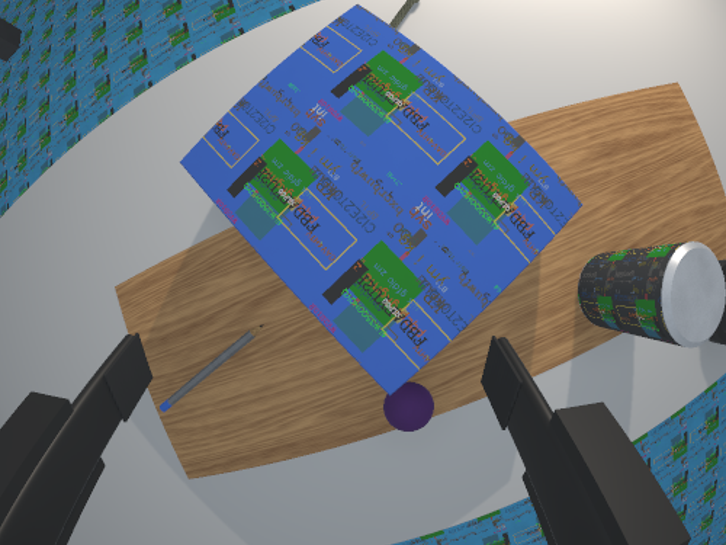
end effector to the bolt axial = 27.9 cm
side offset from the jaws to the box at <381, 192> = right: 3.3 cm
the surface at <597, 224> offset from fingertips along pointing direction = 18.0 cm
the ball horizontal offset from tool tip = right: 5.6 cm
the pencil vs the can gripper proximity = the can
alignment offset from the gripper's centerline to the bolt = right: 7.0 cm, up: 18.6 cm
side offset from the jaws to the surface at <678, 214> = right: 34.4 cm
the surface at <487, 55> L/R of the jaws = right
